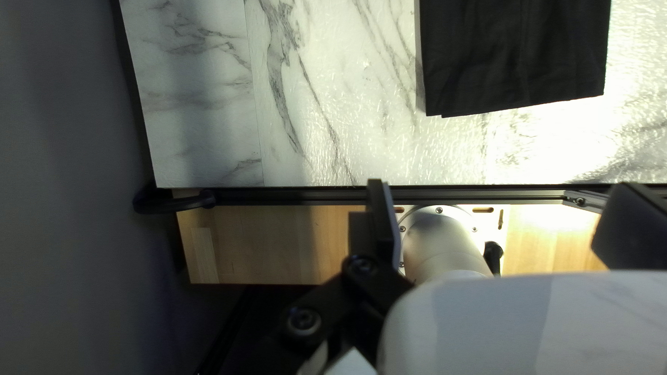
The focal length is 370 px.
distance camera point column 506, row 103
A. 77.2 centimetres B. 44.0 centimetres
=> B
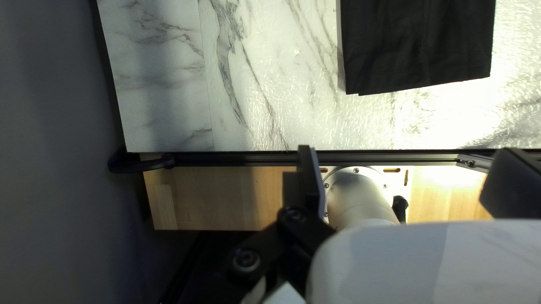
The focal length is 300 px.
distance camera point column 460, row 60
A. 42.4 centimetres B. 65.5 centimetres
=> A
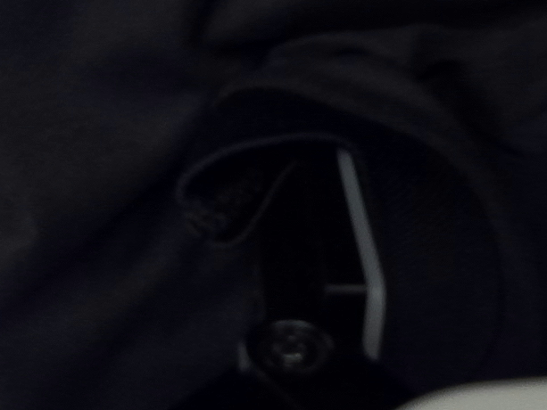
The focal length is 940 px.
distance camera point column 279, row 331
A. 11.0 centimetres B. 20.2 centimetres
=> A
